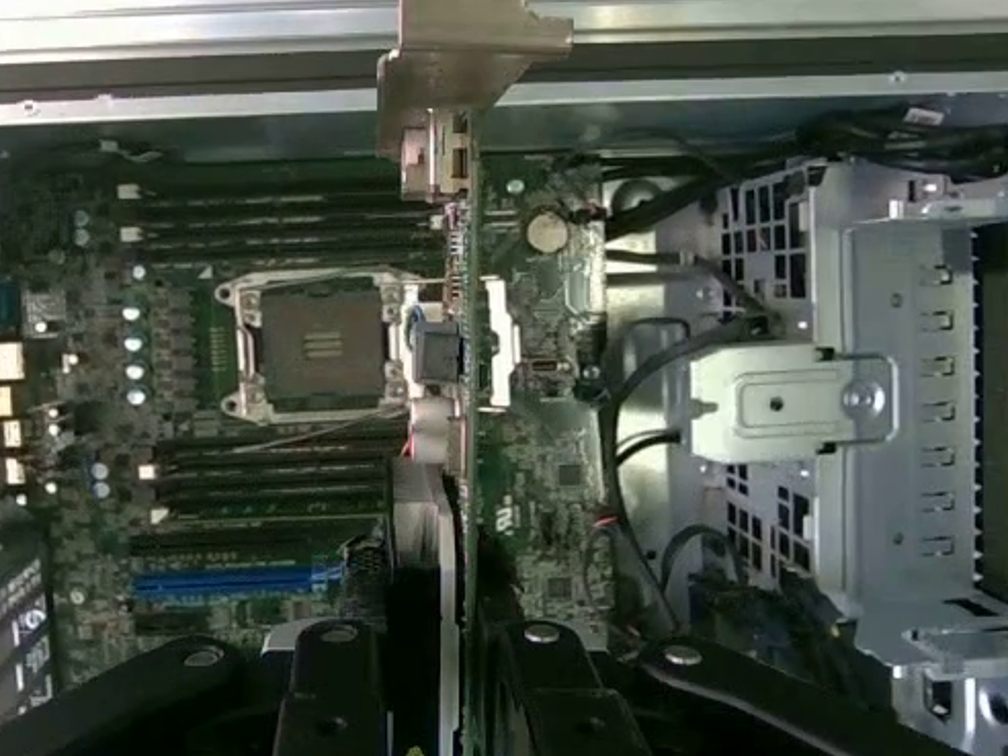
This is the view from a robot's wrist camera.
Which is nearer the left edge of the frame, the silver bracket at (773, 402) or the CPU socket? the CPU socket
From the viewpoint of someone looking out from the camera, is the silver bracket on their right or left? right
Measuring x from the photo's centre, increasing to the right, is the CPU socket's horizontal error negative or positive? negative
